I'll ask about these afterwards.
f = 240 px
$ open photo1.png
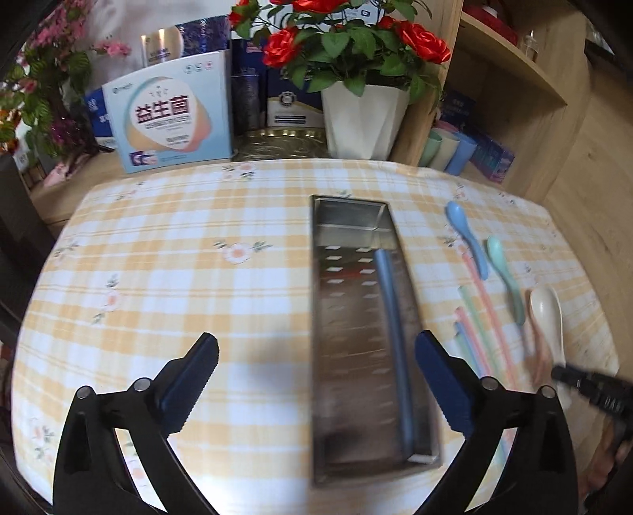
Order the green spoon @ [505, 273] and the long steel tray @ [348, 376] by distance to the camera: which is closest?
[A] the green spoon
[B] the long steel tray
[B] the long steel tray
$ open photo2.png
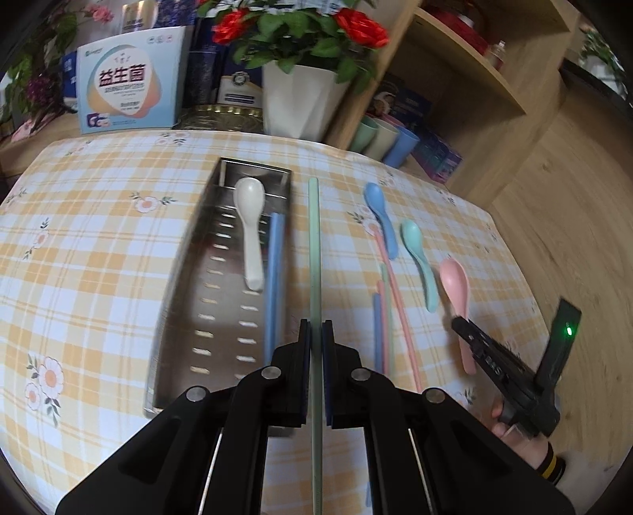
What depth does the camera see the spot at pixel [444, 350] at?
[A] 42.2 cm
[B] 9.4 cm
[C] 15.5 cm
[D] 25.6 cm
[D] 25.6 cm
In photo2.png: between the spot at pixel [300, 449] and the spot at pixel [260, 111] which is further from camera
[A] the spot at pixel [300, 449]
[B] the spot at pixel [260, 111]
[B] the spot at pixel [260, 111]
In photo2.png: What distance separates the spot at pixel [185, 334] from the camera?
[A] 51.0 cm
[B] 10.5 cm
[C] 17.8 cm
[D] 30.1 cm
[C] 17.8 cm
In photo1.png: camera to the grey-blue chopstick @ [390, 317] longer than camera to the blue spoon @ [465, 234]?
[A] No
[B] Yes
[A] No
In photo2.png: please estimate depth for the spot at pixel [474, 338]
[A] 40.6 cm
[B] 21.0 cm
[B] 21.0 cm
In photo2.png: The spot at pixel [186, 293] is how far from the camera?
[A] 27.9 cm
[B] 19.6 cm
[B] 19.6 cm
